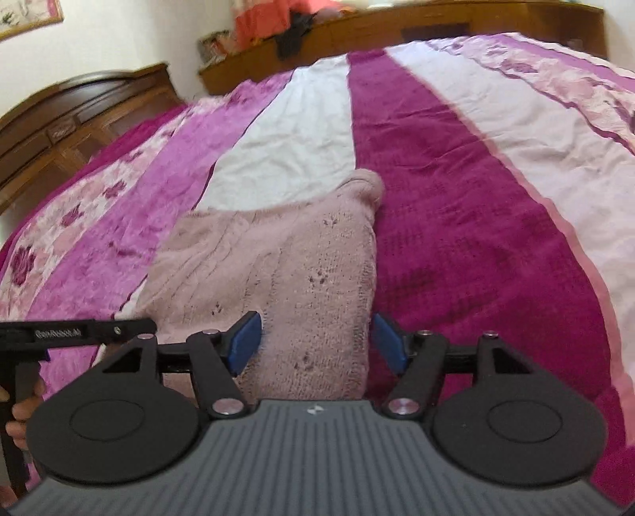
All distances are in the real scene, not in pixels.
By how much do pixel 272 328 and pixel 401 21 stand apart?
8.135 feet

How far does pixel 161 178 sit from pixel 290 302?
63.9cm

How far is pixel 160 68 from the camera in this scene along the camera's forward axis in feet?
5.304

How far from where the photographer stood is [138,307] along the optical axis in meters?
0.220

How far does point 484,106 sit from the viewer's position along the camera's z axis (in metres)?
0.406

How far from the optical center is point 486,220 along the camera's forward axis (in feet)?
0.738

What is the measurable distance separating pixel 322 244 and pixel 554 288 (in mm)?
165

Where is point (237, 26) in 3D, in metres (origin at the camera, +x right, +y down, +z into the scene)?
(-0.700, -1.960, 2.011)

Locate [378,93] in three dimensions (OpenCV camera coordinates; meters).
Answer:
(0.147, -0.367, 0.622)

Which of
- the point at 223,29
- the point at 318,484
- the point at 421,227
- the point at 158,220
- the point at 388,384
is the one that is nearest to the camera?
the point at 318,484

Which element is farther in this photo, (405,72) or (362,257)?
(405,72)

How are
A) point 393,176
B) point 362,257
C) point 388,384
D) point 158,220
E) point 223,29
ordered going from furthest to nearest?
point 223,29, point 158,220, point 393,176, point 362,257, point 388,384

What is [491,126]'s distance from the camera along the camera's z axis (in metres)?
0.353

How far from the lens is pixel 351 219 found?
0.697ft

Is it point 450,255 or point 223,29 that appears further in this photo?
point 223,29

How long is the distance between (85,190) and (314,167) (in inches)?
31.80

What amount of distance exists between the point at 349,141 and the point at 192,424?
0.482 metres

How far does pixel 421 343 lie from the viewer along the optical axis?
9.0cm

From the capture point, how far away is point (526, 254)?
0.179 m

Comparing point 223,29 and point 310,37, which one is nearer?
point 310,37

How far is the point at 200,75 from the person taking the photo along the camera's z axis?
7.117 feet

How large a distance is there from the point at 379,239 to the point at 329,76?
3.154ft

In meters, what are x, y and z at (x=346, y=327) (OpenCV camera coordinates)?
(0.017, 0.043, 0.158)
